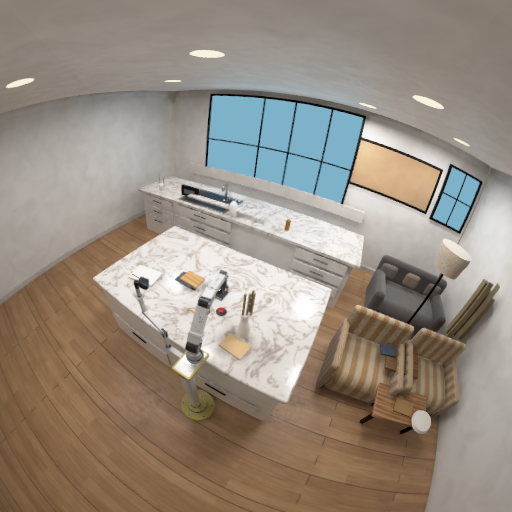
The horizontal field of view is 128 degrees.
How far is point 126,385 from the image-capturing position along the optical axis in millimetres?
2032

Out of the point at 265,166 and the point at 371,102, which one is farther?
the point at 265,166

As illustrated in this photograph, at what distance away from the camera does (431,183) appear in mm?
3035

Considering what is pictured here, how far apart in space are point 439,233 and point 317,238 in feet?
8.451

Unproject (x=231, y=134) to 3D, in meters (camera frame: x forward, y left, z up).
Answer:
(4.342, 0.515, 2.555)

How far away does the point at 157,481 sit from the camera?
1.258 metres

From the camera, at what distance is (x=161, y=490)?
1188mm

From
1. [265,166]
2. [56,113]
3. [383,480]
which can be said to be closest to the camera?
[383,480]

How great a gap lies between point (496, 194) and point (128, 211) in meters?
7.364

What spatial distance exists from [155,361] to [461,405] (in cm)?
389.7

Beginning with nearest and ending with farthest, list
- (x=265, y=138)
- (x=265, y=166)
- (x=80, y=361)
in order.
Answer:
(x=80, y=361) → (x=265, y=138) → (x=265, y=166)

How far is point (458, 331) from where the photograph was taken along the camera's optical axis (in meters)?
2.228

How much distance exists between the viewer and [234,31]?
29.29 inches

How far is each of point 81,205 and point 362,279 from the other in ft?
18.914

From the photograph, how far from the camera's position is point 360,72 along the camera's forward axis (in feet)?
3.521

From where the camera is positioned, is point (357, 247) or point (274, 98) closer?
point (357, 247)

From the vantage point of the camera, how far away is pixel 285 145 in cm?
399.3

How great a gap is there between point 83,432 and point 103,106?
506.3 centimetres

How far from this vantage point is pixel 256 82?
8.347 feet

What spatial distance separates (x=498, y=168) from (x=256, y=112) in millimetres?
4494

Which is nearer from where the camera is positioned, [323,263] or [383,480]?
[383,480]

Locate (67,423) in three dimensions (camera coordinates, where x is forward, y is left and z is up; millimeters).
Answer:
(1408, 2068, -1837)

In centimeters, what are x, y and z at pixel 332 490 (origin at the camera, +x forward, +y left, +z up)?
(132.5, -76.2, -233.5)
